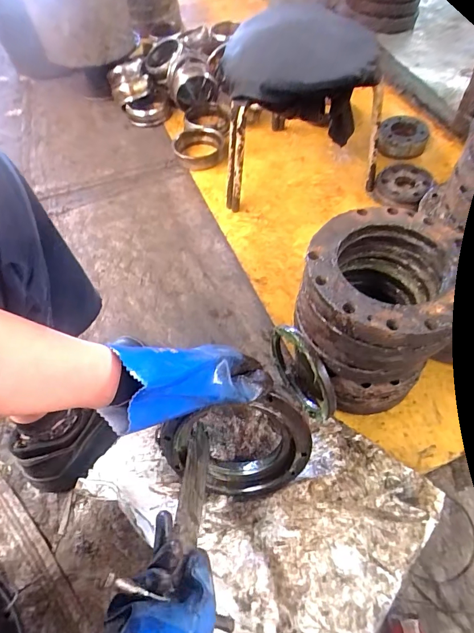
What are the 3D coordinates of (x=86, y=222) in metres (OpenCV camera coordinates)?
(-0.347, -0.218, 0.888)

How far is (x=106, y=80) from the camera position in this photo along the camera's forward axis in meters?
1.100

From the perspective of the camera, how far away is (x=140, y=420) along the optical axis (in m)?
0.359

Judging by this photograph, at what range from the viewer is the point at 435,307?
1.371 feet

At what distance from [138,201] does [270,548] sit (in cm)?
76.6

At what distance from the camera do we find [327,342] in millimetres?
489

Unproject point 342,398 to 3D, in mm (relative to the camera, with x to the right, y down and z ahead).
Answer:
(158, 122, 574)

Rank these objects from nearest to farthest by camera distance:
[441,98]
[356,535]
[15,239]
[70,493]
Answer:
[15,239] → [356,535] → [70,493] → [441,98]

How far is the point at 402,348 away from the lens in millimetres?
432

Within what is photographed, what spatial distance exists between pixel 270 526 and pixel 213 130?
88.9 cm

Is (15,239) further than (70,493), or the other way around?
(70,493)

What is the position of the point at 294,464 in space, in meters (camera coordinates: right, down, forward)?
(0.078, 0.198, 0.516)

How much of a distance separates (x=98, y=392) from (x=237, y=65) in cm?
64.6

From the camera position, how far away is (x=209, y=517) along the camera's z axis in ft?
1.778

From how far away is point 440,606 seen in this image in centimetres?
48.6

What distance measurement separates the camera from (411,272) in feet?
1.785

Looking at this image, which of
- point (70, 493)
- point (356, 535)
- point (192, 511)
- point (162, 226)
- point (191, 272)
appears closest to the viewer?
point (192, 511)

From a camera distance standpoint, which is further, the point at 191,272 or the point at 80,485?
the point at 191,272

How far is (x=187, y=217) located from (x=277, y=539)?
0.675 metres

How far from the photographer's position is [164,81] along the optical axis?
41.05 inches

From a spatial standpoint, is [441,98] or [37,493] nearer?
[37,493]

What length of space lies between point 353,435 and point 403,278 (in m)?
0.247

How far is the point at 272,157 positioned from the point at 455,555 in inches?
34.56
